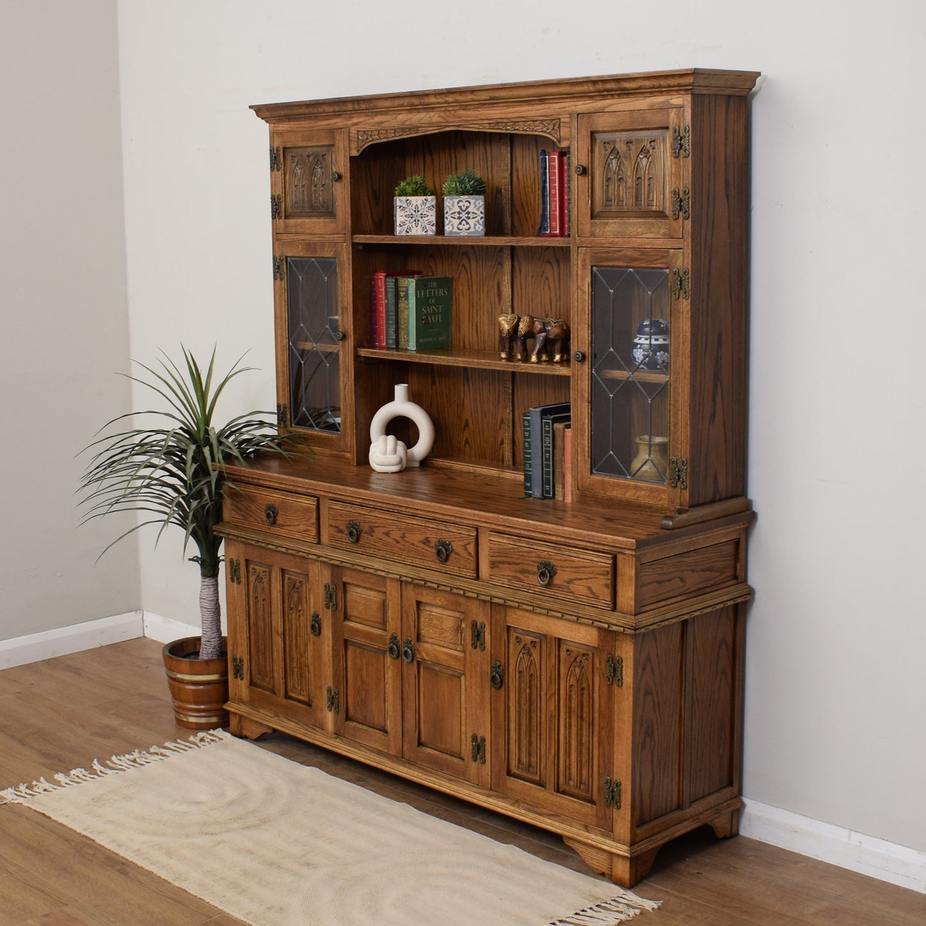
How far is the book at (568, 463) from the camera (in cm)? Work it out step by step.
Edges: (568, 425), (567, 502)
True size ≈ 20.3 cm
Apparent size = √((568 - 567)² + (502 - 425)²) = 77 px
Focal length ≈ 1240 px
Depth = focal length · true size / apparent size = 1240 · 20.3 / 77 = 326.9 cm
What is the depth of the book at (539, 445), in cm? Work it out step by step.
Edges: (549, 404), (546, 497)
True size ≈ 25.0 cm
Apparent size = √((549 - 546)² + (497 - 404)²) = 93 px
Depth = focal length · true size / apparent size = 1240 · 25.0 / 93 = 333.3 cm
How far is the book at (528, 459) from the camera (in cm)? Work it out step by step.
Edges: (526, 411), (528, 496)
True size ≈ 22.9 cm
Apparent size = √((528 - 526)² + (496 - 411)²) = 85 px
Depth = focal length · true size / apparent size = 1240 · 22.9 / 85 = 334.1 cm
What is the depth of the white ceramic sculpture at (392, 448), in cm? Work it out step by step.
Edges: (401, 384), (401, 469)
True size ≈ 26.3 cm
Apparent size = 469 - 384 = 85 px
Depth = focal length · true size / apparent size = 1240 · 26.3 / 85 = 383.7 cm
